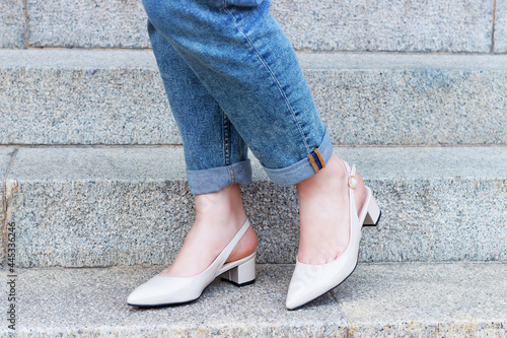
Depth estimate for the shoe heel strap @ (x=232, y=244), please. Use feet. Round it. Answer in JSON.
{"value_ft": 5}
